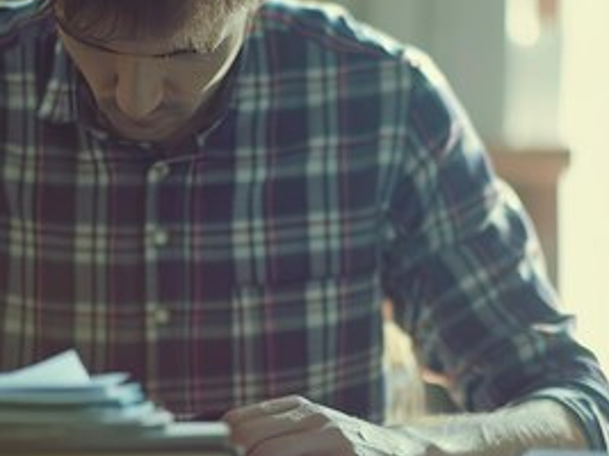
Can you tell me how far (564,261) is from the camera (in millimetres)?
2981

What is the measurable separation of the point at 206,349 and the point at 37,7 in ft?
1.24

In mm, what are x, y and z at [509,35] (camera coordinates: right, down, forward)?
(269, -253, 2458)

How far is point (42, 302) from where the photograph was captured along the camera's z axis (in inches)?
73.8

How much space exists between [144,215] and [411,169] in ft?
0.90

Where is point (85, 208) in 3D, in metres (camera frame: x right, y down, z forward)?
(-0.22, -0.02, 1.88)

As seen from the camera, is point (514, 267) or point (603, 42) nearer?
point (514, 267)

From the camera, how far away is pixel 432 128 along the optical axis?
6.26 feet

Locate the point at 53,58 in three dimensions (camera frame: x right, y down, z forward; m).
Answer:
(-0.25, -0.17, 1.90)

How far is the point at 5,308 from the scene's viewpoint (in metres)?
1.88

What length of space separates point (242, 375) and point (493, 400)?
0.25m

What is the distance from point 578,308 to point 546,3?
0.61 m

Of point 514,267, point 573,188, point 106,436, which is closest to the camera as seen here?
point 106,436

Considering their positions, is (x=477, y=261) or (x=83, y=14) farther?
(x=477, y=261)

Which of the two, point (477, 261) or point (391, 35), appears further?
point (391, 35)

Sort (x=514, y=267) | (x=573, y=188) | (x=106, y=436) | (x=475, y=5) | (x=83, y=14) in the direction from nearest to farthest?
(x=106, y=436) < (x=83, y=14) < (x=514, y=267) < (x=475, y=5) < (x=573, y=188)

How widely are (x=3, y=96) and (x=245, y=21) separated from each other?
0.34 m

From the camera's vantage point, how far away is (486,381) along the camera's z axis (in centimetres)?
184

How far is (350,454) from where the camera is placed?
4.40 ft

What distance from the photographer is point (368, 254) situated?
191 cm

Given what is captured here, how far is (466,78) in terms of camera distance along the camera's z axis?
2435 mm

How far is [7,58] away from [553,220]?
0.85 metres

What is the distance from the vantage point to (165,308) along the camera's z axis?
1.87 metres
